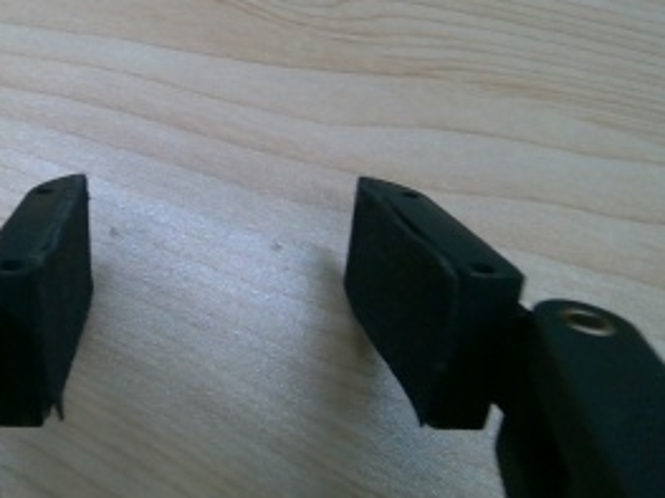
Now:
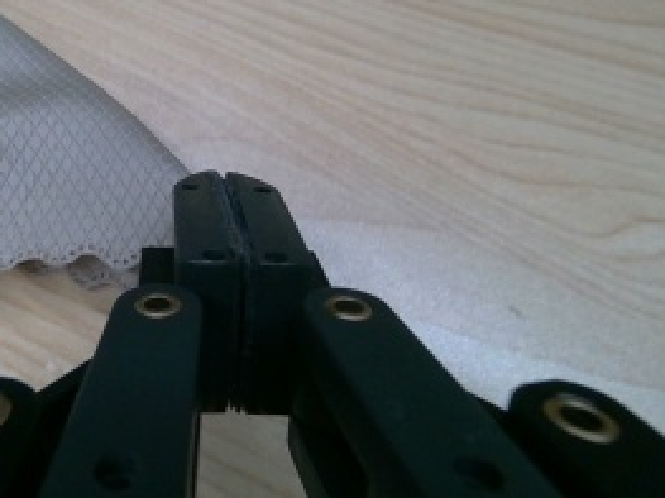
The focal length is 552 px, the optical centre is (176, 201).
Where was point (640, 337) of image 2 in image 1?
[292, 37]
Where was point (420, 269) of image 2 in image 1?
[127, 7]
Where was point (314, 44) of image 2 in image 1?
out of view
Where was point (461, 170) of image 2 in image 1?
out of view
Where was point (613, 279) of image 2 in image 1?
[278, 4]
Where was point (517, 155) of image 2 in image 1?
out of view
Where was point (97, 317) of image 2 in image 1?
out of view
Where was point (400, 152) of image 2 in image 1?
out of view
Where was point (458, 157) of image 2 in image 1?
out of view
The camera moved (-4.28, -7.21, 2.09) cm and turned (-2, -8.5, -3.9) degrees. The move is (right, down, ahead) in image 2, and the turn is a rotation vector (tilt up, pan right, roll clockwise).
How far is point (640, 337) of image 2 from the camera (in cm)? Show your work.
Same point in image 1: (292, 37)
Lens distortion: small
With the camera's turn undone = (292, 37) rotated by (2, 8.5, 3.9) degrees = (395, 19)
Parallax in y = 19 - 337 = -318 px
Pixels from centre = 19 - 201 = -182 px
Depth = (focal length * move down - pixels from centre * move ahead) / parallax = (552 * (-7.21) - (-182) * 2.09) / (-318) = (-3979.92 - (-380.38)) / (-318) = -3599.54 / (-318) = 11.3 cm
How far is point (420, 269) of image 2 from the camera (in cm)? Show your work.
Same point in image 1: (127, 7)
Lens distortion: small
With the camera's turn undone = (127, 7) rotated by (2, 8.5, 3.9) degrees = (223, -15)
Parallax in y = -15 - 269 = -284 px
Pixels from centre = -15 - 201 = -216 px
Depth = (focal length * move down - pixels from centre * move ahead) / parallax = (552 * (-7.21) - (-216) * 2.09) / (-284) = (-3979.92 - (-451.44)) / (-284) = -3528.48 / (-284) = 12.4 cm
